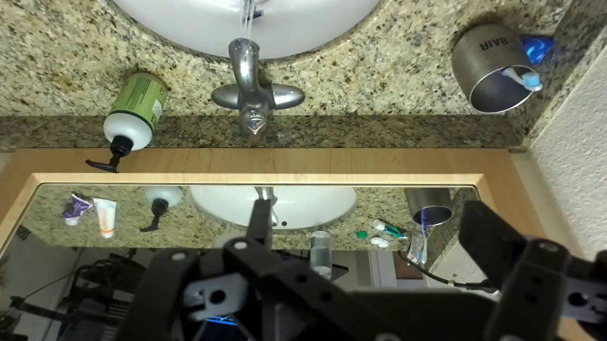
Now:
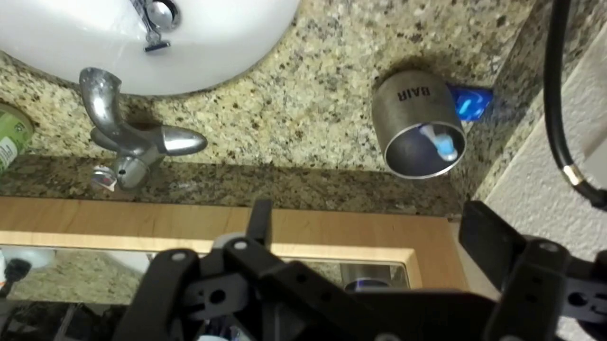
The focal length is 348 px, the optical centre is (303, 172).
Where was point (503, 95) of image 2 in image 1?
[563, 41]
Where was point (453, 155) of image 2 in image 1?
[539, 86]
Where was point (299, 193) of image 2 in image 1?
[382, 135]
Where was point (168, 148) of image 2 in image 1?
[276, 102]
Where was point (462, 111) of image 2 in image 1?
[528, 57]
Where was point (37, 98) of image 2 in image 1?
[174, 67]
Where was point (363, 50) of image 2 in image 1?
[447, 9]
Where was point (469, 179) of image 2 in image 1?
[528, 115]
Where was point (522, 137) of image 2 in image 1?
[579, 75]
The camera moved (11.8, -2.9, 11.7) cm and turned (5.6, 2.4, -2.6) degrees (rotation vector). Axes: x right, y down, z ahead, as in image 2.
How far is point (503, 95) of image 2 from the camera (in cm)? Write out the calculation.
In image 1: (563, 41)
Lens distortion: small
Without the rotation = (563, 41) rotated by (-5.6, -2.4, 2.6) degrees = (538, 93)
Disparity in x = 538 - 503 = 35 px
Pixels from centre = 538 - 303 = 235 px
Depth = (focal length * move right - pixels from centre * move ahead) / disparity = (348 * 11.8 - 235 * 11.7) / 35 = (4106.4 - 2749.5) / 35 = 1356.9 / 35 = 38.8 cm
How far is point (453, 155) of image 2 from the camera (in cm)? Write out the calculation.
In image 1: (539, 86)
Lens distortion: small
Without the rotation = (539, 86) rotated by (-5.6, -2.4, 2.6) degrees = (517, 133)
Disparity in x = 517 - 453 = 64 px
Pixels from centre = 517 - 303 = 214 px
Depth = (focal length * move right - pixels from centre * move ahead) / disparity = (348 * 11.8 - 214 * 11.7) / 64 = (4106.4 - 2503.8) / 64 = 1602.6 / 64 = 25.0 cm
